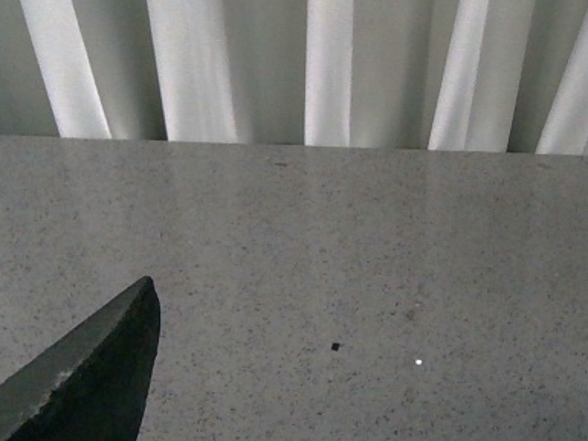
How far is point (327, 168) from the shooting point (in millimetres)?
630

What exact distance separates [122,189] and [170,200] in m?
0.052

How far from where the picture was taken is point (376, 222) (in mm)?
554

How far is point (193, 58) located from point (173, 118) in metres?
0.079

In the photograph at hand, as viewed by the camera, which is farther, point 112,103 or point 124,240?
point 112,103

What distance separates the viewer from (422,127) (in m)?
0.669

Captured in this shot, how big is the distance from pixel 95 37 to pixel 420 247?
37.8 centimetres

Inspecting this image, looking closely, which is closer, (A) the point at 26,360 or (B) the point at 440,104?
(A) the point at 26,360

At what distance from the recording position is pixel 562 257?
0.507 metres

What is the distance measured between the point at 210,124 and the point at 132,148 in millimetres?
88

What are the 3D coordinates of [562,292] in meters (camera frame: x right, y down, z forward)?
(0.214, 0.057, 0.473)

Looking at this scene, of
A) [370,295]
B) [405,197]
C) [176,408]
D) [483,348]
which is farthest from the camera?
[405,197]

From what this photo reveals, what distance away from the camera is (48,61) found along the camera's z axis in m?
0.632

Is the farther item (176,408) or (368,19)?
(368,19)

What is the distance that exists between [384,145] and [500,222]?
17.2 cm

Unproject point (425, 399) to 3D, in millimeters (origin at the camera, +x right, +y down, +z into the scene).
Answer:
(86, 116, 399)

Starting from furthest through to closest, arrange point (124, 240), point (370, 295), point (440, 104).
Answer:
point (440, 104)
point (124, 240)
point (370, 295)

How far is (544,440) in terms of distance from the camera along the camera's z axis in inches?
14.65

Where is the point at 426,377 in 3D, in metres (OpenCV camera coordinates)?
(0.090, 0.105, 0.412)

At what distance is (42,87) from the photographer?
682 millimetres

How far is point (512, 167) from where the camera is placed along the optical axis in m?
0.625

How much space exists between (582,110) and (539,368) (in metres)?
0.313

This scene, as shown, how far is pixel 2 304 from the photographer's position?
48.3cm
